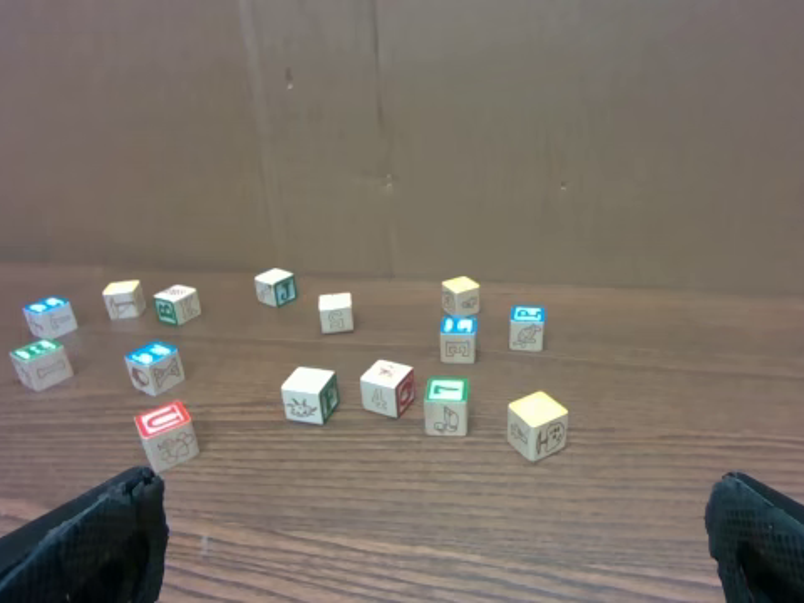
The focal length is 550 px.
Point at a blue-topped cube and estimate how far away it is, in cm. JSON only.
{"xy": [526, 315], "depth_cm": 48.8}
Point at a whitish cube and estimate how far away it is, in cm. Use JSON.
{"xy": [39, 359], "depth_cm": 44.8}
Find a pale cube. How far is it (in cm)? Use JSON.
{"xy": [164, 424], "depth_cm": 36.3}
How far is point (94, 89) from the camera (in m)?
0.632
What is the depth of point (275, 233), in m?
0.664
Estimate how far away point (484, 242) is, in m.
0.618
